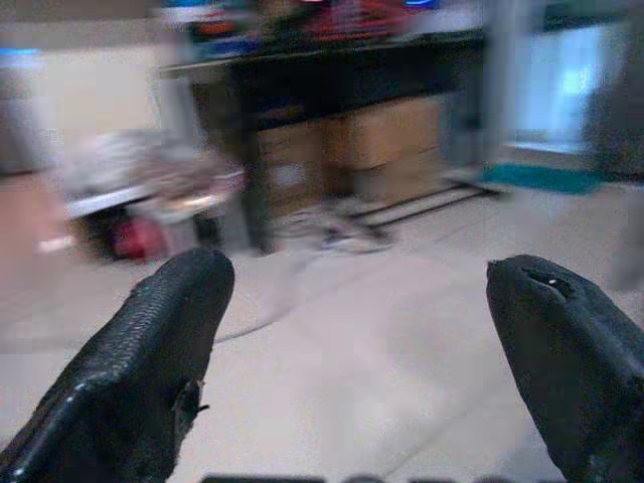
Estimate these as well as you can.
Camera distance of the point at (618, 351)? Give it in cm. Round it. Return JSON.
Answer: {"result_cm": 6}
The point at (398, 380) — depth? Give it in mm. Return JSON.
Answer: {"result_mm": 903}
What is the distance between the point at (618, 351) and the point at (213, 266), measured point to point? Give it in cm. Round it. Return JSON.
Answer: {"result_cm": 7}
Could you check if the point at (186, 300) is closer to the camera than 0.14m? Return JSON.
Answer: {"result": true}
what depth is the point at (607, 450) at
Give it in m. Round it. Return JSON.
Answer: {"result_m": 0.06}
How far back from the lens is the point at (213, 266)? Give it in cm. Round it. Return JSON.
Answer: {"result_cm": 9}
